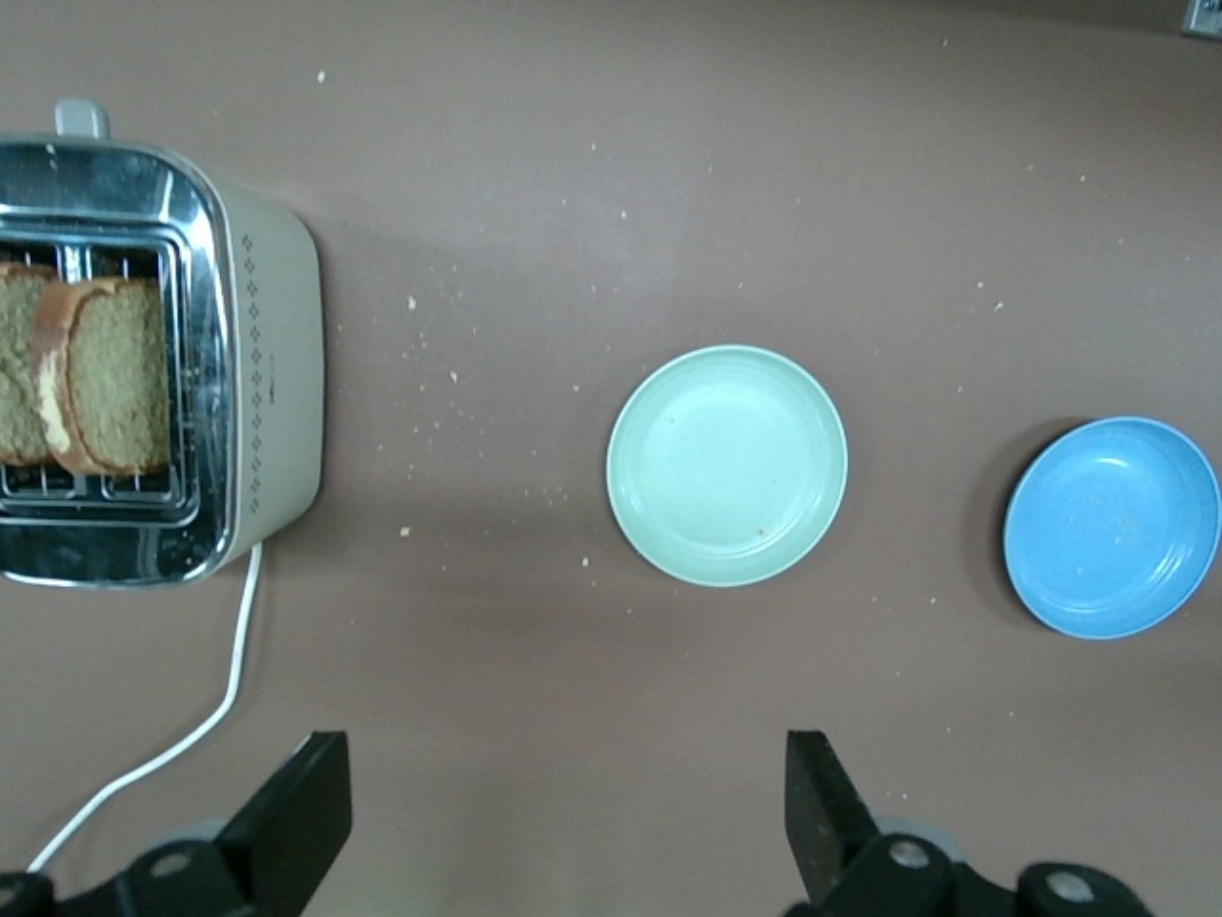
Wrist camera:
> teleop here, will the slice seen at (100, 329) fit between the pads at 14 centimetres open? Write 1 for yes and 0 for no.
1
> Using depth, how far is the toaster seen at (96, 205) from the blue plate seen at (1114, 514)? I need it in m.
Around 0.780 metres.
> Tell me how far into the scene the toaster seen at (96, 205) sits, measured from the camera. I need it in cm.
Around 38.7 centimetres.
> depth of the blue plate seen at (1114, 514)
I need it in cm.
Around 64.6 centimetres.
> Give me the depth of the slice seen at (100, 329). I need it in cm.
Around 37.5 centimetres.
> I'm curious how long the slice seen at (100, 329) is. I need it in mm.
Around 99 millimetres.
